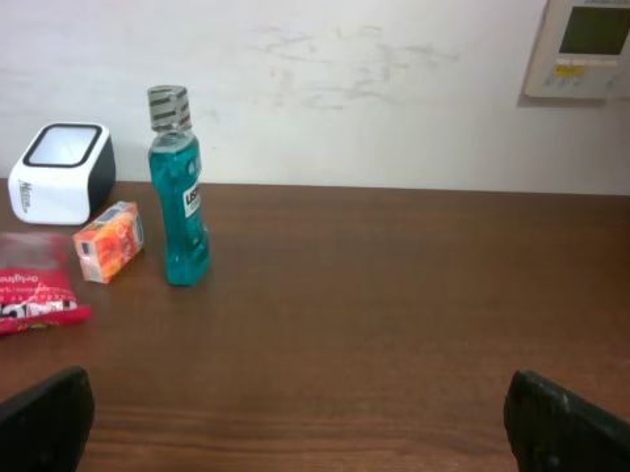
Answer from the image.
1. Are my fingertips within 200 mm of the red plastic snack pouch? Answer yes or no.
no
